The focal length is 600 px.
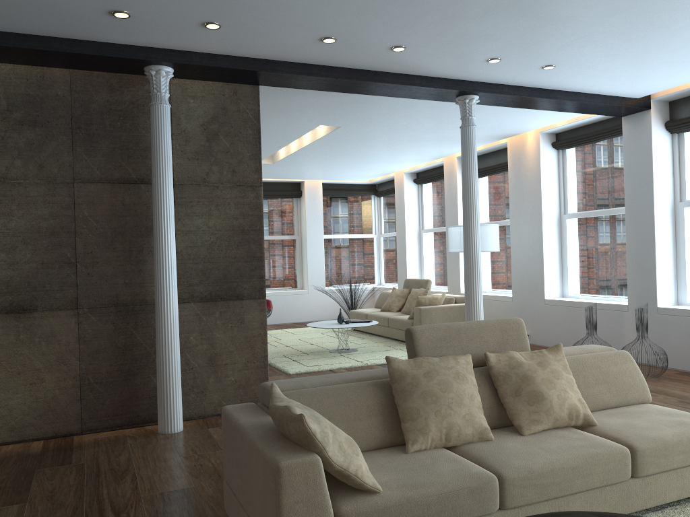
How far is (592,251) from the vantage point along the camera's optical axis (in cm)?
795

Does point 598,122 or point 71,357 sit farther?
point 598,122

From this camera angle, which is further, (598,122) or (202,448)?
(598,122)

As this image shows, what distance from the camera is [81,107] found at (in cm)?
476

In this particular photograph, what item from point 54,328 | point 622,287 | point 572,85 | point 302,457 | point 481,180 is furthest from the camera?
point 481,180

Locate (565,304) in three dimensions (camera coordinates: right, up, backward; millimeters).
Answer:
(2943, -615, -7968)

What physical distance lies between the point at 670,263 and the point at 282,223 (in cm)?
794

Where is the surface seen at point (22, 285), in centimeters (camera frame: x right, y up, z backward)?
(-247, -21, -458)

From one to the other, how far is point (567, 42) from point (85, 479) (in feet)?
15.5

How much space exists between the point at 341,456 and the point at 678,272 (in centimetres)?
586

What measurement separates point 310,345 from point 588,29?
6.05 m

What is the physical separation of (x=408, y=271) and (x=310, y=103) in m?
6.09

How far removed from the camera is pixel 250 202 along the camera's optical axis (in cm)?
529

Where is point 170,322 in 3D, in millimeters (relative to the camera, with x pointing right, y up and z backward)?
(-1380, -502, -4715)

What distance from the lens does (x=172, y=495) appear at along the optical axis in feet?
11.3

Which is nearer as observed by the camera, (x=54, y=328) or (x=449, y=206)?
(x=54, y=328)

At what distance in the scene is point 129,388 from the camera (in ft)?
16.0

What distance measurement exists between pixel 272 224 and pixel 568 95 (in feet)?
25.2

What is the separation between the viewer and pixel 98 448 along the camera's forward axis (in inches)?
172

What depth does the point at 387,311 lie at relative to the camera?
34.2ft

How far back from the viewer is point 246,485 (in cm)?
261

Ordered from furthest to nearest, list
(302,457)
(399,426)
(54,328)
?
(54,328) → (399,426) → (302,457)

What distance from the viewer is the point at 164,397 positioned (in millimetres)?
4694
